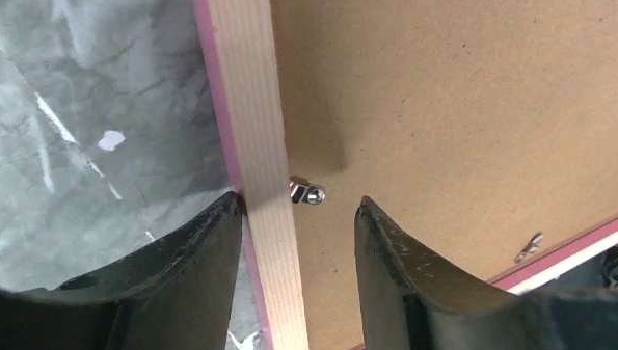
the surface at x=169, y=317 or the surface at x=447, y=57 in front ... the surface at x=169, y=317
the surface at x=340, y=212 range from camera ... 17.7 cm
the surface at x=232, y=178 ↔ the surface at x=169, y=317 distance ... 7.1 cm
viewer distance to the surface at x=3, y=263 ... 13.9 cm
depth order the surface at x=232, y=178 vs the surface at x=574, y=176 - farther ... the surface at x=574, y=176
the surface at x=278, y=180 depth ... 14.1 cm
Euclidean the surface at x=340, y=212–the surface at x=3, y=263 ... 11.3 cm
